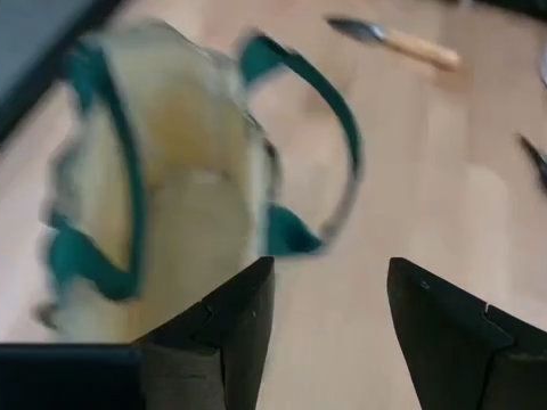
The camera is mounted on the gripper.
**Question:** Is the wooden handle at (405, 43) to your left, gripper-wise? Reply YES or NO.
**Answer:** NO.

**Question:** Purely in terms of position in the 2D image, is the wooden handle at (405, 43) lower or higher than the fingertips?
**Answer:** Higher.

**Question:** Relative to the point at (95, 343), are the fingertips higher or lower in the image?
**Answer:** Higher.

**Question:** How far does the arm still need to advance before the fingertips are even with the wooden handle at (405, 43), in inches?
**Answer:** 15.8 in.

